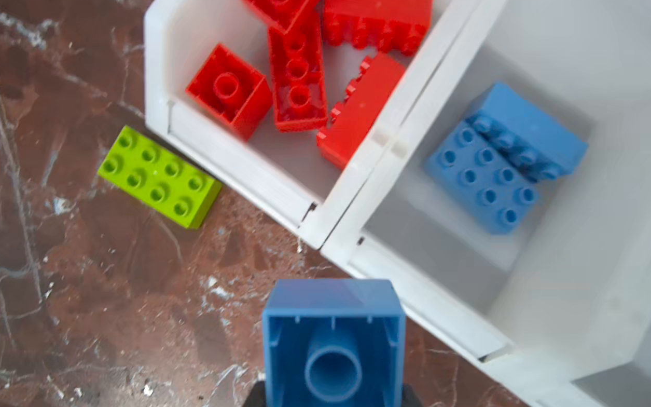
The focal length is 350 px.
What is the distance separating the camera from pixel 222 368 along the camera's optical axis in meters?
0.22

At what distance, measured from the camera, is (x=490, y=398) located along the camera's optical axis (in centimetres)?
22.4

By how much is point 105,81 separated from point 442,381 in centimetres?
28.6

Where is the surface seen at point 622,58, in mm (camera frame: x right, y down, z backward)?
(157, -72, -183)

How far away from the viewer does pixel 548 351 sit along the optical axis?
0.539ft

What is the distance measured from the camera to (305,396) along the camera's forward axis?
0.271ft

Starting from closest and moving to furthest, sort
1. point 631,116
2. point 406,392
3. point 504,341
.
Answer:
point 406,392, point 504,341, point 631,116

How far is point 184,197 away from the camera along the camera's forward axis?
210 millimetres

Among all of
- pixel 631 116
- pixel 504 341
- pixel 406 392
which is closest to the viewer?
pixel 406 392

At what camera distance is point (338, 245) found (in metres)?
0.19

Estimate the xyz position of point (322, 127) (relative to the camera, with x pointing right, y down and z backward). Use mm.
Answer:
(-2, -41, -201)

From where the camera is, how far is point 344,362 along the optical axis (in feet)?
0.28

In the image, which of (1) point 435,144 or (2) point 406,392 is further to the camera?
(1) point 435,144

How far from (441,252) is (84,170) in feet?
0.77

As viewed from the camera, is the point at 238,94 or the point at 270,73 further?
the point at 270,73

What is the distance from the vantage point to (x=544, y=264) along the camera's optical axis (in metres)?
0.20

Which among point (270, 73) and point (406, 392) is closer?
point (406, 392)

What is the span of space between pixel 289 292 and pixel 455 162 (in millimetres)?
149

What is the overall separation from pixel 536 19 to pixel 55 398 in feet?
1.17

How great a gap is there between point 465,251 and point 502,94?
91 millimetres

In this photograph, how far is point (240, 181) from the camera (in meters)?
0.20

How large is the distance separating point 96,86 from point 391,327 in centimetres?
24.8

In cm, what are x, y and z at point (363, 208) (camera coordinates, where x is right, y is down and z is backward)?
(1.7, 0.2, -16.3)
